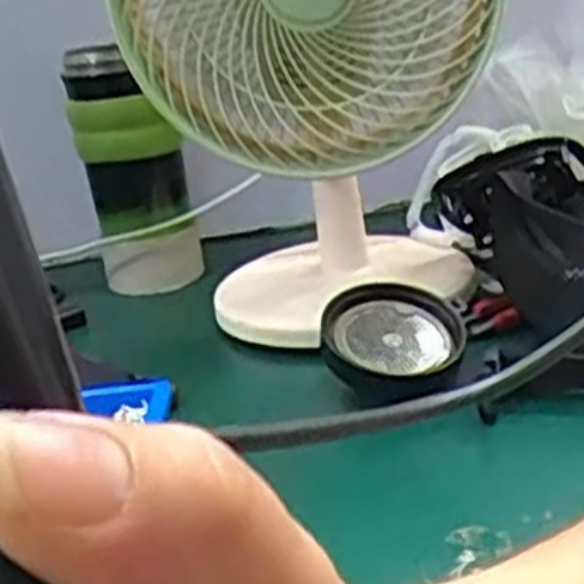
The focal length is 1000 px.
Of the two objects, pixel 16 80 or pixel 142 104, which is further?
pixel 16 80

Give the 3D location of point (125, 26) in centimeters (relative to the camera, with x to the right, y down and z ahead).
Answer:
(-9.4, -15.1, 58.8)

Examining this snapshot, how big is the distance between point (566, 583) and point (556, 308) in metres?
0.386

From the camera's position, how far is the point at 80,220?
1195 mm

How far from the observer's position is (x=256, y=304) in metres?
0.712

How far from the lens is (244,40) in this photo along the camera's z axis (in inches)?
23.53

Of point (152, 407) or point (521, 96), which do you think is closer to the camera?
point (152, 407)

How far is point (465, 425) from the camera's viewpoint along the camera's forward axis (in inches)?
21.26

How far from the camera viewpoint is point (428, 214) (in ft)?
2.639

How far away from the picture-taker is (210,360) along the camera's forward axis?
702mm

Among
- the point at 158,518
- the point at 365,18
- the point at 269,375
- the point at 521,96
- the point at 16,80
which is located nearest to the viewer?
the point at 158,518

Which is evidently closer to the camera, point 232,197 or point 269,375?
point 269,375

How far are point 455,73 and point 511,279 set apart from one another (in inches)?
5.87

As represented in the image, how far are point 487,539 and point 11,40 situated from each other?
56.3 cm

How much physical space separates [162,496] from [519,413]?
18.00 inches

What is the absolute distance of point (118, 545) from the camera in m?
0.112

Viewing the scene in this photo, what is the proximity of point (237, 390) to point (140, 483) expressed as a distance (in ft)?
1.738

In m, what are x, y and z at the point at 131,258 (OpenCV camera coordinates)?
(-0.128, -0.027, 0.822)

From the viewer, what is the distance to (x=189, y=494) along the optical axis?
0.117m

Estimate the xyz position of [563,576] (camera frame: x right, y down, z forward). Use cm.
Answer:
(7.3, 7.6, 26.2)

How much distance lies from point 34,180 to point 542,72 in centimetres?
55.1

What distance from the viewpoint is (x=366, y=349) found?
60.3 centimetres

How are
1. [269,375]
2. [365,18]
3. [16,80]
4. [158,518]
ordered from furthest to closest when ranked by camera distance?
[16,80] > [269,375] > [365,18] > [158,518]
